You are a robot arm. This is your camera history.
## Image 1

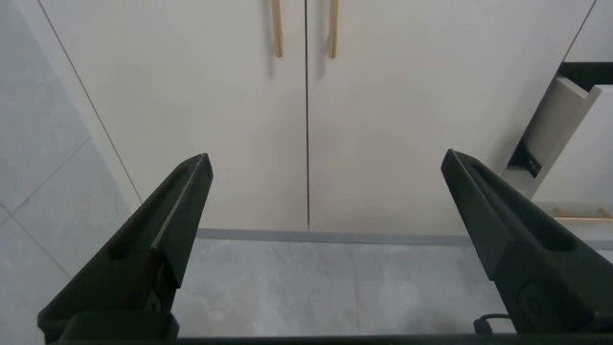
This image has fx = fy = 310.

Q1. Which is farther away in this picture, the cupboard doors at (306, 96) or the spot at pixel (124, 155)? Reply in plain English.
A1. Of the cupboard doors at (306, 96) and the spot at pixel (124, 155), the more remote from the camera is the spot at pixel (124, 155).

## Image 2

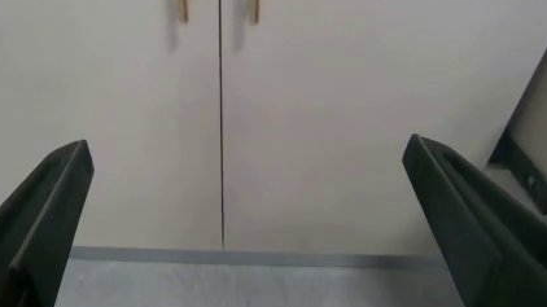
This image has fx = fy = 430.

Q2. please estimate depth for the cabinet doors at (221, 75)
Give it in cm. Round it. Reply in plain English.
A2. The z-distance from the camera to the cabinet doors at (221, 75) is 56 cm.

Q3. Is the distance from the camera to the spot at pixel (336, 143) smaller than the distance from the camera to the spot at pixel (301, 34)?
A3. Nope

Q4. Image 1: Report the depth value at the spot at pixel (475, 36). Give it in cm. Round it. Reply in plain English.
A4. Measured from the camera, the spot at pixel (475, 36) is 46 cm away.

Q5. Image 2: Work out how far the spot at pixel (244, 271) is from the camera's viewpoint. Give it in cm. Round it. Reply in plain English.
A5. The range from the camera to the spot at pixel (244, 271) is 86 cm.

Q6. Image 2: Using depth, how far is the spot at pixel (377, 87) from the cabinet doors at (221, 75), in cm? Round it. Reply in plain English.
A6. The distance from the spot at pixel (377, 87) to the cabinet doors at (221, 75) is 21 cm.

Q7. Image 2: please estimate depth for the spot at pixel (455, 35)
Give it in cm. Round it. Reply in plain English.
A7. The distance from the camera to the spot at pixel (455, 35) is 54 cm.

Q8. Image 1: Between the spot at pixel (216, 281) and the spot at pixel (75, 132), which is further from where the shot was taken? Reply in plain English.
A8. Of the spot at pixel (75, 132) and the spot at pixel (216, 281), the camera is farther from the spot at pixel (216, 281).

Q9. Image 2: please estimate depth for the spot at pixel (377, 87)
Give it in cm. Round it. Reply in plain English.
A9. The spot at pixel (377, 87) sits 58 cm from the camera.

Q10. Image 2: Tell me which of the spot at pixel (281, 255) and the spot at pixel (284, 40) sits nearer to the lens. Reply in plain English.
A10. Of the spot at pixel (281, 255) and the spot at pixel (284, 40), the lower depth value goes to the spot at pixel (284, 40).

